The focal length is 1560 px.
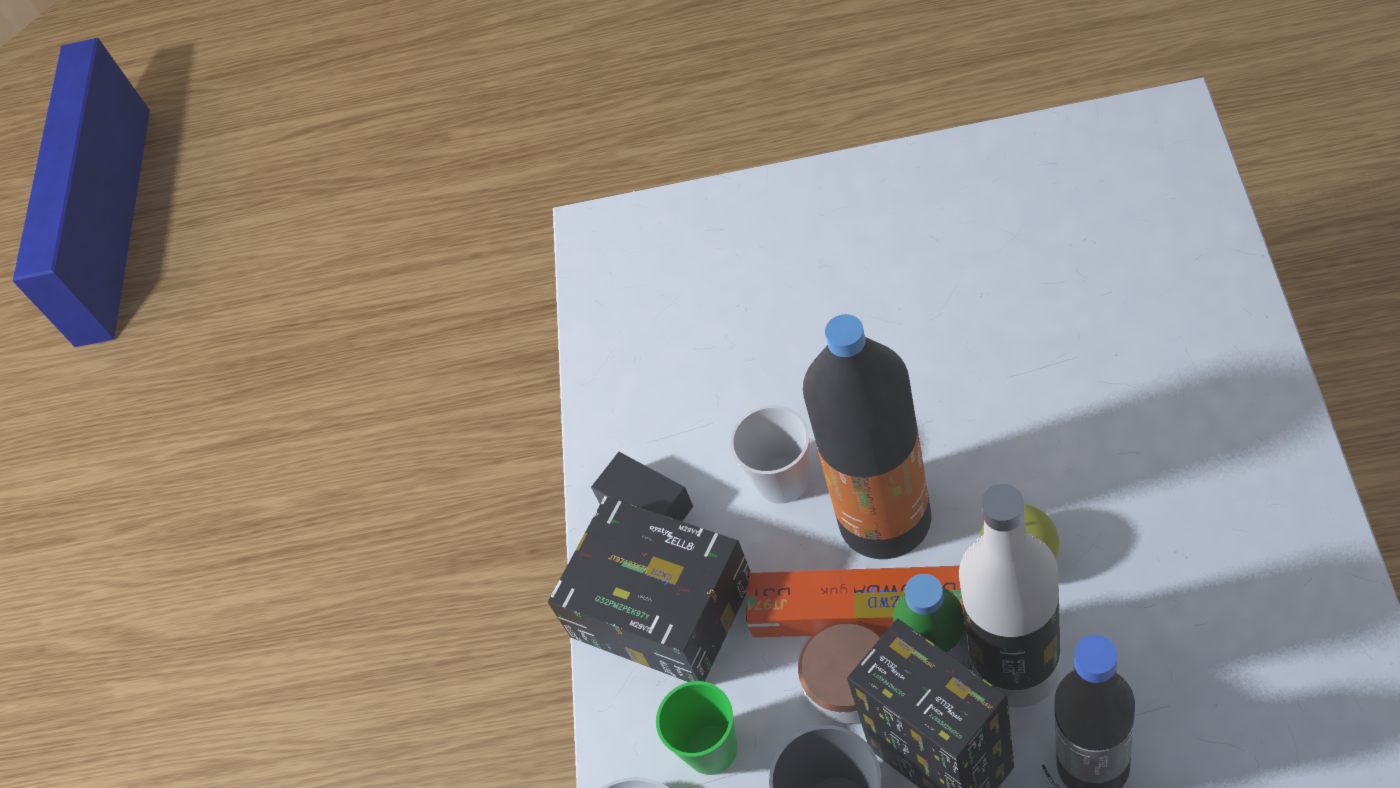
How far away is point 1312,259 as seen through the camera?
2318mm

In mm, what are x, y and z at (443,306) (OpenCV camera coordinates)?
(-428, -146, 2606)

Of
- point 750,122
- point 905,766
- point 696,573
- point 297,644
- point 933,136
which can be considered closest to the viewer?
point 905,766

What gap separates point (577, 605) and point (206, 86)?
199.8 cm

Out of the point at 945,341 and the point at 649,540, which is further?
the point at 945,341

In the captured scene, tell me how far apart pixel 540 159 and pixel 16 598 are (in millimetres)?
1119

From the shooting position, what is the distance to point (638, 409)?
5.235 feet

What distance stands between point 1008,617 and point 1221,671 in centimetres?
25.6

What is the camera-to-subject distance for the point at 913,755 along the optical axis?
4.118ft

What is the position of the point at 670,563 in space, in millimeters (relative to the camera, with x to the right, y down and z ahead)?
(-26, 152, 1400)

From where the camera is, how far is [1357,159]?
2.399 meters

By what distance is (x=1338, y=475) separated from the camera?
4.607ft

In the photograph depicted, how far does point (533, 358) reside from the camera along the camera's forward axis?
8.234ft

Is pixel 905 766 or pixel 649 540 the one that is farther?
pixel 649 540

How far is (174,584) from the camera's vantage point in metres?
2.412

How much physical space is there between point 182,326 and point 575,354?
1.300 metres

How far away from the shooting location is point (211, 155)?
291.9cm

